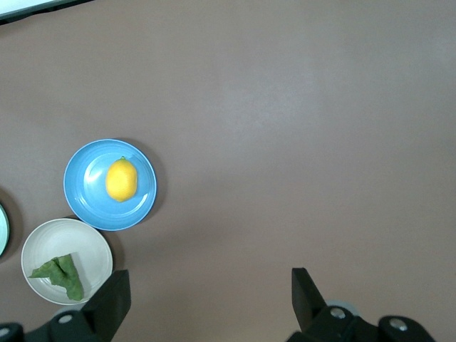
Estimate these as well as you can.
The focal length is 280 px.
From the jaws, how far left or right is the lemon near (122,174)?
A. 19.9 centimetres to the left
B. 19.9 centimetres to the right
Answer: A. 19.9 centimetres to the left
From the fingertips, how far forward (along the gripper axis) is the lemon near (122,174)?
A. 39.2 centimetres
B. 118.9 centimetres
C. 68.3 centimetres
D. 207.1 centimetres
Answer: A. 39.2 centimetres
